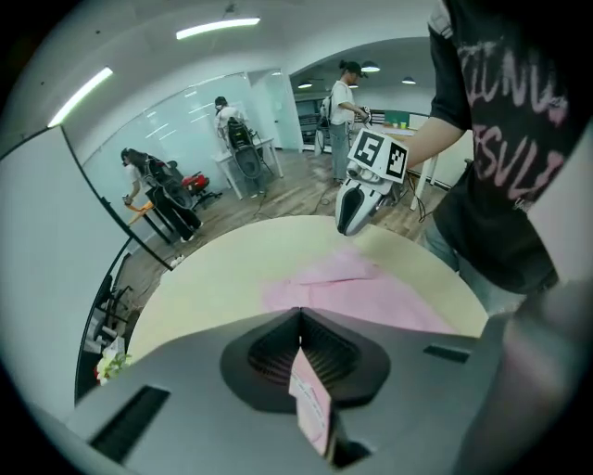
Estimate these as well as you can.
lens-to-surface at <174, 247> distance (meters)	1.89
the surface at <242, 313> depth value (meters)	0.27
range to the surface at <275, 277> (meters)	0.31
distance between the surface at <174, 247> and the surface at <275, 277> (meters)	2.52
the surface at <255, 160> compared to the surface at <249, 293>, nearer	surface at <249, 293>
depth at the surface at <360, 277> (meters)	0.26
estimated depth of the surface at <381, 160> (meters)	0.18
